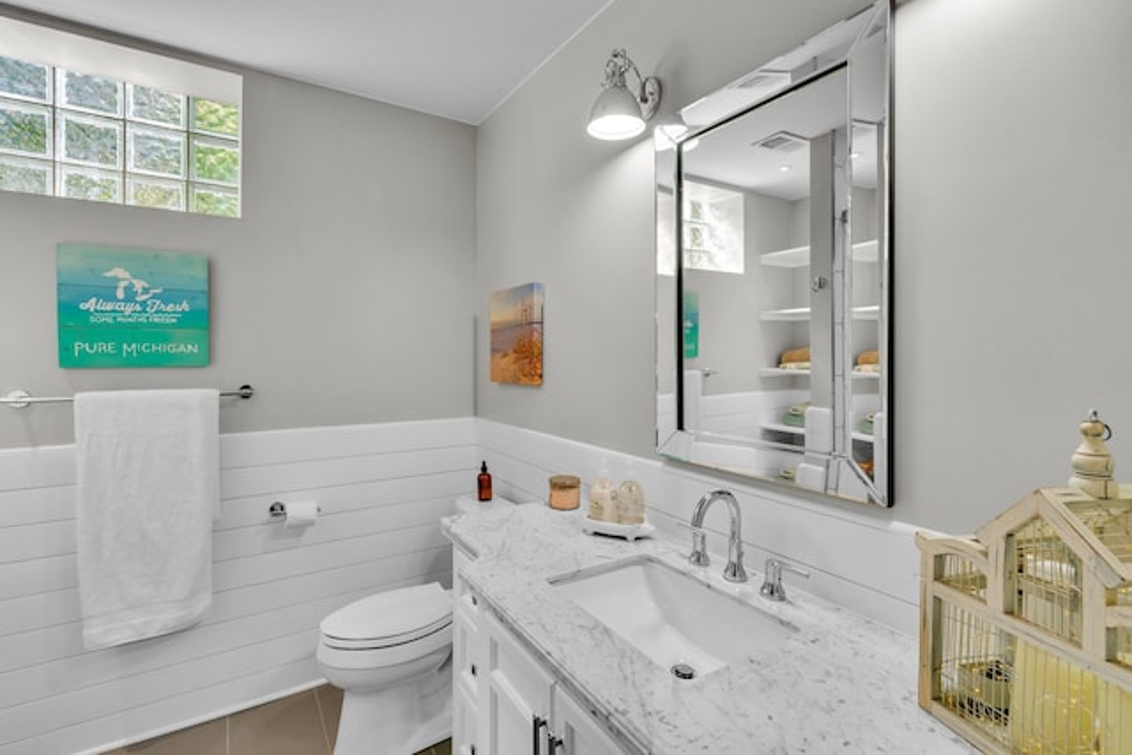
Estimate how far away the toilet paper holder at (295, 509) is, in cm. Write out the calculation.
Opposite edges: (268, 509), (321, 510)
True span ≈ 22.3 cm
Apparent span = √((321 - 268)² + (510 - 509)²) = 53 px
Focal length ≈ 540 px
Distance from the camera = focal length × true span / apparent span = 540 × 22.3 / 53 = 227.2 cm
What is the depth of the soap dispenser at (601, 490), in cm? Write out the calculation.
Opposite edges: (603, 459), (601, 521)
True span ≈ 18.2 cm
Apparent span = √((603 - 601)² + (521 - 459)²) = 62 px
Distance from the camera = focal length × true span / apparent span = 540 × 18.2 / 62 = 158.5 cm
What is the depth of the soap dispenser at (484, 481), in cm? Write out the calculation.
Opposite edges: (484, 460), (484, 502)
True span ≈ 19.0 cm
Apparent span = 502 - 460 = 42 px
Distance from the camera = focal length × true span / apparent span = 540 × 19.0 / 42 = 244.3 cm
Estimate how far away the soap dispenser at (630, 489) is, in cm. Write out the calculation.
Opposite edges: (630, 463), (630, 525)
True span ≈ 17.6 cm
Apparent span = 525 - 463 = 62 px
Distance from the camera = focal length × true span / apparent span = 540 × 17.6 / 62 = 153.3 cm
